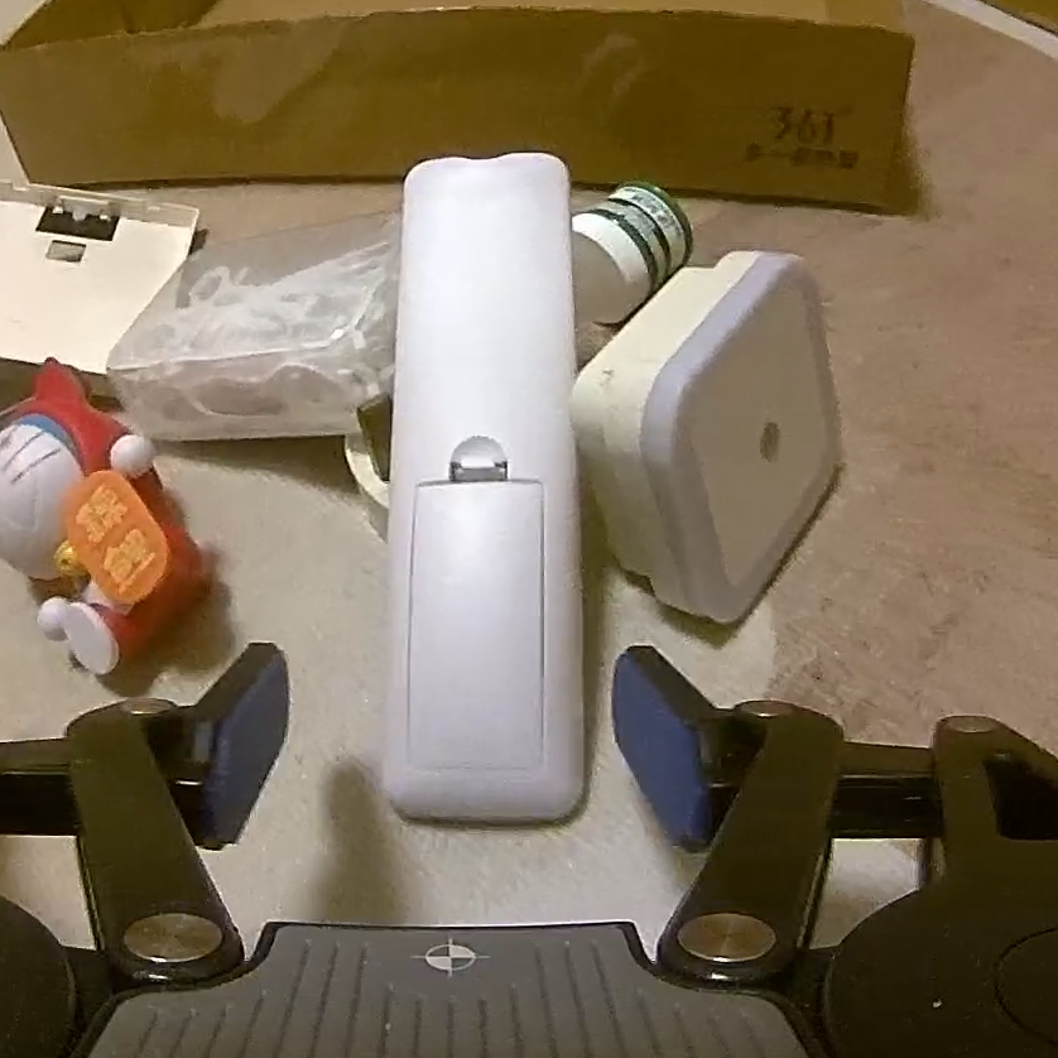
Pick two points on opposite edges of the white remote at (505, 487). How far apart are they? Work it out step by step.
True size ≈ 3.7 cm
Edges: (390, 486), (577, 489)
Size in pixels = √((577 − 390)² + (489 − 486)²) = 187 px
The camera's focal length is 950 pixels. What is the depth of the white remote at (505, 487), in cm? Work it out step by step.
Distance from the camera = focal length × true size / size in pixels = 950 × 3.7 / 187 = 18.8 cm
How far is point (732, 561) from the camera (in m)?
0.183
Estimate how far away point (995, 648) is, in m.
0.179
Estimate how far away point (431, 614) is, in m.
0.174
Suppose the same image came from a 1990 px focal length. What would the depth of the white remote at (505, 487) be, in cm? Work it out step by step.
Distance from the camera = focal length × true size / size in pixels = 1990 × 3.7 / 187 = 39.4 cm
